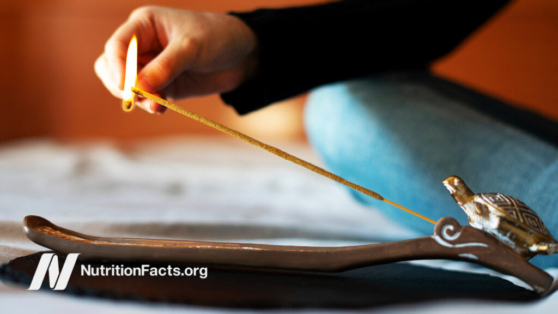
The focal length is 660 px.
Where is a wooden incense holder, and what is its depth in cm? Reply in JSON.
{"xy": [296, 254], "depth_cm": 31.5}
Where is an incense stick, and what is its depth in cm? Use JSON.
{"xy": [272, 149], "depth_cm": 33.0}
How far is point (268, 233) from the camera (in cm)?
48.3
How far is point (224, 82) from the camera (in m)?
0.490
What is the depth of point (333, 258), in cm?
31.3
